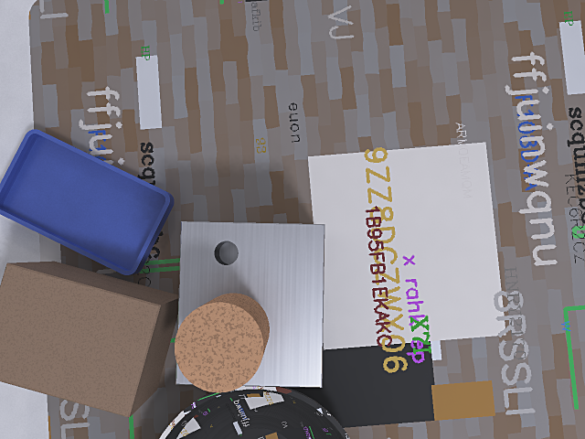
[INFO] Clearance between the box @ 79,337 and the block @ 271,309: 1.4 cm
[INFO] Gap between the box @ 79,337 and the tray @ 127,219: 0.4 cm
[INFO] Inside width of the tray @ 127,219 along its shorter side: 5.1 cm
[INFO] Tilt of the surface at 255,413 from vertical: 59°
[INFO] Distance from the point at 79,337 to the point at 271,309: 10.4 cm
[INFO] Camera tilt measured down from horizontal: 86°
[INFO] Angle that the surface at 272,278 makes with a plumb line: 90°
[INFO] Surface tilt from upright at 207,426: 55°
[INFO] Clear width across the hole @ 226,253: 1.2 cm
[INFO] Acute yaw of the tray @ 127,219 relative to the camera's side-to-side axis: 26°
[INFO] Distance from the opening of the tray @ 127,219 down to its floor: 0.8 cm
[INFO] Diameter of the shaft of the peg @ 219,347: 3.5 cm
